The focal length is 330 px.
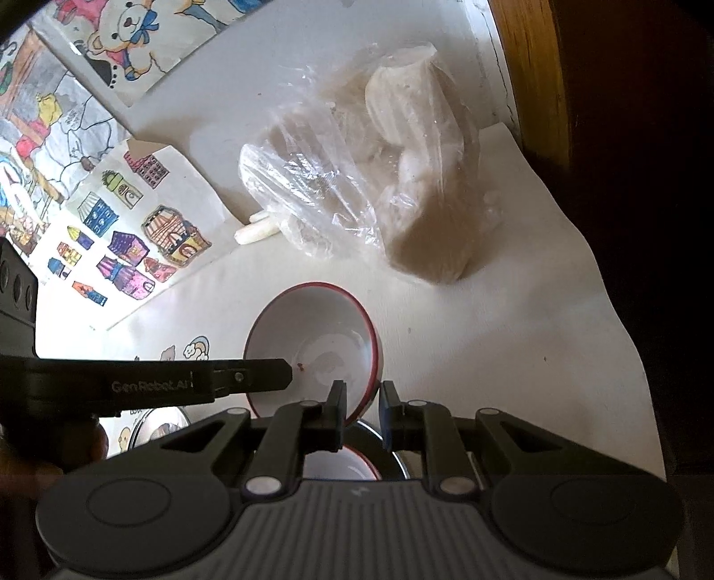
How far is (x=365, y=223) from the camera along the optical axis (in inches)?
8.36

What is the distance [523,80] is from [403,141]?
138mm

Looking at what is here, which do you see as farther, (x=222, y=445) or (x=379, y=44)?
(x=379, y=44)

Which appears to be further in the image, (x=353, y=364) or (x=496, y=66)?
(x=496, y=66)

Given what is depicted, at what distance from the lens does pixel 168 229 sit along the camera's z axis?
38.5 centimetres

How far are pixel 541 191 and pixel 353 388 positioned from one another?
0.244 meters

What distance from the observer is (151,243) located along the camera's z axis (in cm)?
39.6

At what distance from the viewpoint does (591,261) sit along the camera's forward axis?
0.673ft

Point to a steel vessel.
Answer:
[388, 462]

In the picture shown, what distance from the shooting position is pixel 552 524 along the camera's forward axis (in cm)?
4.0

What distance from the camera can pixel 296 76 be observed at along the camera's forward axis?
259 mm

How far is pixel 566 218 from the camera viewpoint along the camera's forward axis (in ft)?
0.758

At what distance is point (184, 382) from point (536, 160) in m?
0.346

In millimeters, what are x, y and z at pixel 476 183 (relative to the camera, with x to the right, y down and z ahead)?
(88, -98, 227)

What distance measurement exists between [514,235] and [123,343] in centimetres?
61.0

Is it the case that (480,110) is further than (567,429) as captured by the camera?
Yes

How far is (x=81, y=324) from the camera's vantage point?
1.658 ft

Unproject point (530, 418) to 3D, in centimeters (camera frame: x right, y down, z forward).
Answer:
(11.1, 7.0, 18.7)
